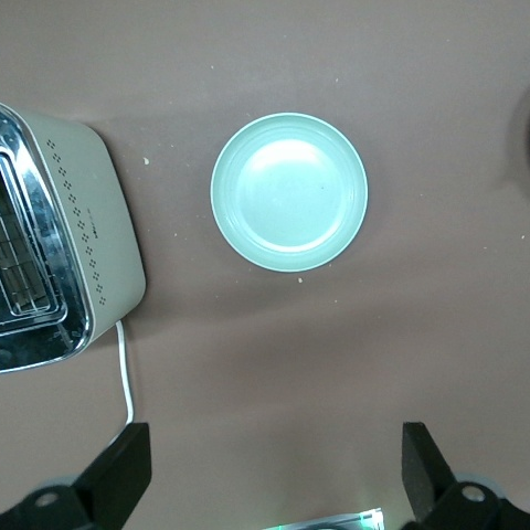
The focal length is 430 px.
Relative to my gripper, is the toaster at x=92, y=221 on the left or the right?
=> left
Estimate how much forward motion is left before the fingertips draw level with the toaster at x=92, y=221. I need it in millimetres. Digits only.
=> 289
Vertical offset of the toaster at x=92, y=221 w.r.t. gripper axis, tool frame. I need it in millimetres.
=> 88 up
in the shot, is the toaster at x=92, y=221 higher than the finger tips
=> yes
